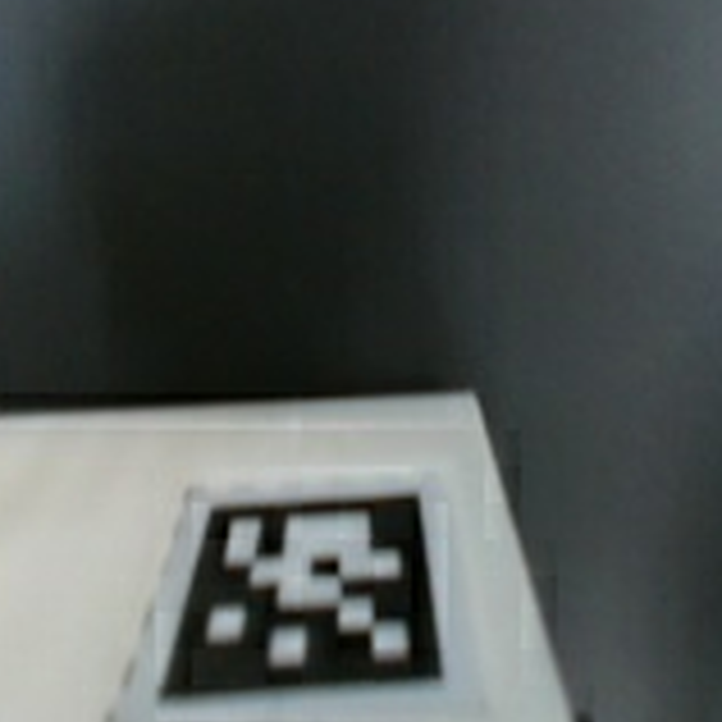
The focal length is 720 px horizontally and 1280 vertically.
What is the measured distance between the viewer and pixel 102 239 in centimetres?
8.4

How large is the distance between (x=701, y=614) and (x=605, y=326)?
0.027 meters

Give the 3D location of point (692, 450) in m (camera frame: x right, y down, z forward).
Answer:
(0.042, 0.006, 0.091)

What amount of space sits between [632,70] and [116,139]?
0.059m

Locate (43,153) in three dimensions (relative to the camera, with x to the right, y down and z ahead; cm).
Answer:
(-3.5, -1.3, 8.2)

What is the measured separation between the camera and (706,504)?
92 mm

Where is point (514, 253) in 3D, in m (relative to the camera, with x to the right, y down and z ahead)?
(0.018, -0.007, 0.086)

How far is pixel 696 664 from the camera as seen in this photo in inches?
3.77

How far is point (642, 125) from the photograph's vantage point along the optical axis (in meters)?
0.084

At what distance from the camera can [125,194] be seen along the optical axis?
0.273ft

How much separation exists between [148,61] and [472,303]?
40 millimetres

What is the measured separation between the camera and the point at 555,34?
0.082 metres

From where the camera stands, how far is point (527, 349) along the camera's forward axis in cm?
8.8

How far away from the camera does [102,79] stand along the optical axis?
81 mm

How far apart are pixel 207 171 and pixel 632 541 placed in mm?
59

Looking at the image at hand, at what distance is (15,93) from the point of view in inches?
3.20

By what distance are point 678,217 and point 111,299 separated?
2.65 inches
